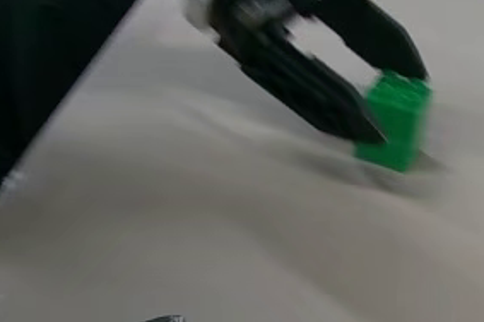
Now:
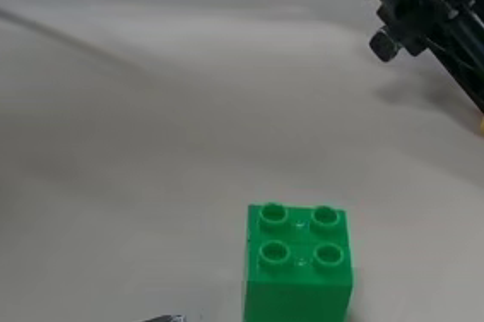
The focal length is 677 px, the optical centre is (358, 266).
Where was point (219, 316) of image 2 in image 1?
out of view
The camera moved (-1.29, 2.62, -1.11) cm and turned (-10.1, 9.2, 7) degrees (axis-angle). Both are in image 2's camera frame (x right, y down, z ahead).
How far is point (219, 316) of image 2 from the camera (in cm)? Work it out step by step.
In image 1: out of view, so can't triangulate
Depth by eye ≈ 22.3 cm
